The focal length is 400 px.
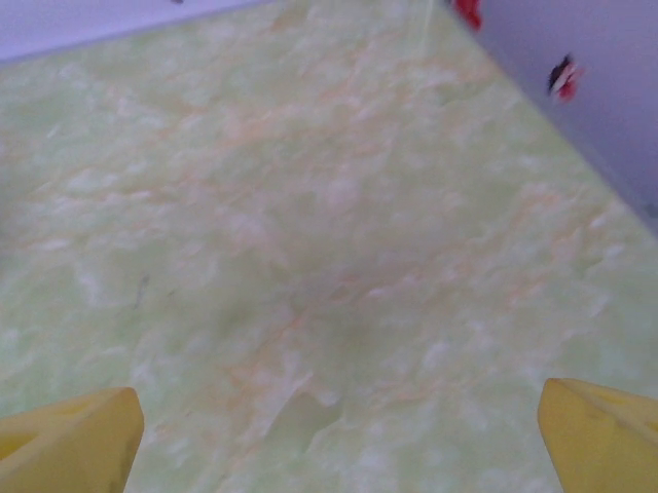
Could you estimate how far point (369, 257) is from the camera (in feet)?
0.945

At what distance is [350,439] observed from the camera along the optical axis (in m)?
0.231

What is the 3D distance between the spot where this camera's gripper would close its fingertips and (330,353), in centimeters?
16.5

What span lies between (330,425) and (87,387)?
15.3 cm

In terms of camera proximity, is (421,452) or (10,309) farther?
(10,309)

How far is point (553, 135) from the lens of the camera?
0.343 meters

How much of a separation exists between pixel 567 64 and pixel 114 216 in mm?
439

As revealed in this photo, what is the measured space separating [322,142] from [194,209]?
119mm

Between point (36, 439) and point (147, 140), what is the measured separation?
0.324 meters

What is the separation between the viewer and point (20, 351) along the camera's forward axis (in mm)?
258

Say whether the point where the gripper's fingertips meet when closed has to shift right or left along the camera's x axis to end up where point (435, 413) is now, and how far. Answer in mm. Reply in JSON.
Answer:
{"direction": "right", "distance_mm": 60}

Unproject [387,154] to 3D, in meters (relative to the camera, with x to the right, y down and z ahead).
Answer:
(0.046, -0.077, 0.335)

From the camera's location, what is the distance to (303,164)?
330mm

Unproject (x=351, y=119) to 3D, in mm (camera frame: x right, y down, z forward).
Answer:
(17, -113, 354)

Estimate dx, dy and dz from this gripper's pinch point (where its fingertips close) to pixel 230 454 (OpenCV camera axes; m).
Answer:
(-0.060, 0.082, 0.135)

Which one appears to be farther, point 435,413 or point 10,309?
point 10,309

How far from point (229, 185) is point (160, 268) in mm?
84

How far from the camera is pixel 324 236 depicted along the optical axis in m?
0.297

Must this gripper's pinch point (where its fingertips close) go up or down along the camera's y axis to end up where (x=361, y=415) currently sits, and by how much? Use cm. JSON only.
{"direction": "down", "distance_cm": 6.3}

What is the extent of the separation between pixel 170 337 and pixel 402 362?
151mm

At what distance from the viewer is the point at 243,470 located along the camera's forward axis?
22.4 centimetres

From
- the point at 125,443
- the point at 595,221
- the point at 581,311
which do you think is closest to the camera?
the point at 125,443

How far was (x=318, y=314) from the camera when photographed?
26.8 cm

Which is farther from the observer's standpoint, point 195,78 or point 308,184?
point 195,78

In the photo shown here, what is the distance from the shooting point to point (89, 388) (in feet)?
0.808

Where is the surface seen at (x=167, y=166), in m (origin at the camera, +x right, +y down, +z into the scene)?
(-0.137, -0.067, 0.331)

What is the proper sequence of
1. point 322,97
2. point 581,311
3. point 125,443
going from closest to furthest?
point 125,443, point 581,311, point 322,97
